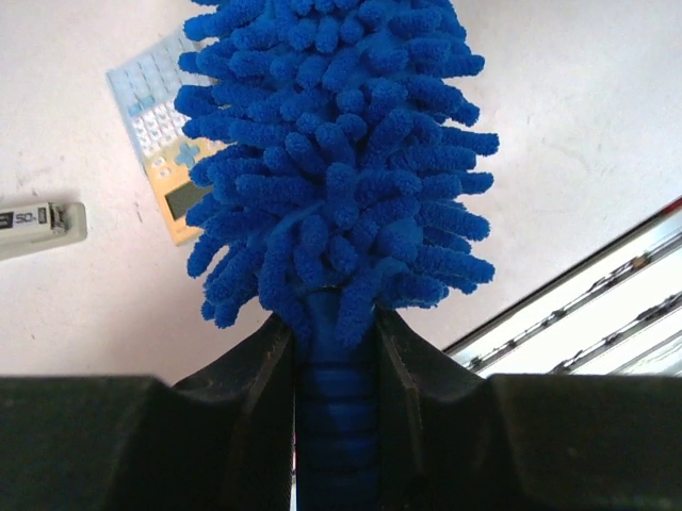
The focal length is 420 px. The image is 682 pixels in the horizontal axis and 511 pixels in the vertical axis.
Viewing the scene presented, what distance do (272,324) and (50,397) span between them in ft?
0.269

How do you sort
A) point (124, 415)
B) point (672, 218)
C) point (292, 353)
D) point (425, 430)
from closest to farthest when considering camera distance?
1. point (124, 415)
2. point (425, 430)
3. point (292, 353)
4. point (672, 218)

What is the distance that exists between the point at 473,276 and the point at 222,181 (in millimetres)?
78

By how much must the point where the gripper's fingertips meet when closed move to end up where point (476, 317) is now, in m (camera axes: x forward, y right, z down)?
(0.127, 0.091, 0.024)

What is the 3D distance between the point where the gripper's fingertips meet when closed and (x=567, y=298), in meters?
0.187

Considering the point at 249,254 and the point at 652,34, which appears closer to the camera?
the point at 249,254

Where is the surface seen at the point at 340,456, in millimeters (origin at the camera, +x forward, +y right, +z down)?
(112, 0, 54)

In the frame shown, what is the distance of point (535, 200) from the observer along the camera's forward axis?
0.905 ft

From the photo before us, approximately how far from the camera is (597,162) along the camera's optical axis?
0.886 ft

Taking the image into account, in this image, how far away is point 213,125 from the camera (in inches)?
5.06

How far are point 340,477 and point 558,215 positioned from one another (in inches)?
9.08

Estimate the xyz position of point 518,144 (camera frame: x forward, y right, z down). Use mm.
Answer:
(282, 120, -75)

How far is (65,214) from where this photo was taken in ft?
1.117

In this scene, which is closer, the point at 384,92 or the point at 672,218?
the point at 384,92

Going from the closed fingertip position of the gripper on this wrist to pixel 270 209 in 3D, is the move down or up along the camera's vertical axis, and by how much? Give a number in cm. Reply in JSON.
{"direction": "up", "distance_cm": 3.1}

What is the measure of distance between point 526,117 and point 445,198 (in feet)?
0.645

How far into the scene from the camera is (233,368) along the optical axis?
8.4 centimetres

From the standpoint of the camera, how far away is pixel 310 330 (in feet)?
0.387

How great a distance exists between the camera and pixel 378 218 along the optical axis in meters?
0.118

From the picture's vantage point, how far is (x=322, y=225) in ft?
0.382

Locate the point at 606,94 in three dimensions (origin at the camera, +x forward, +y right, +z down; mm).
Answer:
(273, 175, -106)

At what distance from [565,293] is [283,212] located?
218 mm

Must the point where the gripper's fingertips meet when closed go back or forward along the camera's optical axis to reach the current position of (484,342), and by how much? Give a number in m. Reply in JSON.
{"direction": "forward", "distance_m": 0.124}

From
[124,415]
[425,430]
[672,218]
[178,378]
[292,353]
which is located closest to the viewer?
[124,415]

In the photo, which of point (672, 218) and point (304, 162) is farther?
point (672, 218)

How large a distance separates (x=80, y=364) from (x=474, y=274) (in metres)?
0.341

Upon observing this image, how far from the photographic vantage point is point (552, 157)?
0.276 m
